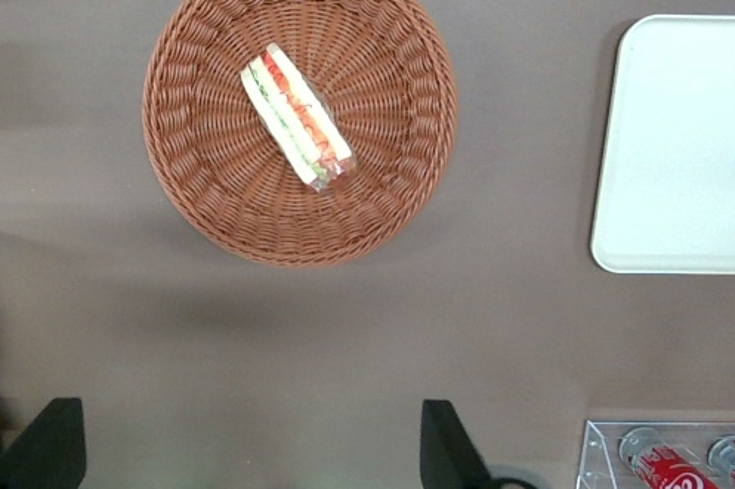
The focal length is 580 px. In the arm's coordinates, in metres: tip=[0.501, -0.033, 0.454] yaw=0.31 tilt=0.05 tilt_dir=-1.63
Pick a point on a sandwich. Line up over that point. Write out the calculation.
Sandwich: pixel (297, 118)
Where the gripper would land: (292, 186)
Gap right in the image ≈ 0.008 m
Gap up in the image ≈ 0.071 m
Image right, in the arm's axes = (cos(yaw), sin(yaw)) = (cos(0.31), sin(0.31)) = (0.952, 0.305)
Image up, in the arm's axes = (-sin(yaw), cos(yaw)) = (-0.305, 0.952)
Move = gap right × image right + gap up × image up = 0.008 × (0.952, 0.305) + 0.071 × (-0.305, 0.952) = (-0.014, 0.070) m
Target = tip + move = (0.501, -0.033) + (-0.014, 0.070) = (0.487, 0.037) m
Length of the move = √((-0.014)² + 0.070²) = 0.071 m
Already lined up (within 0.02 m)? 0.071 ≥ 0.02, so no
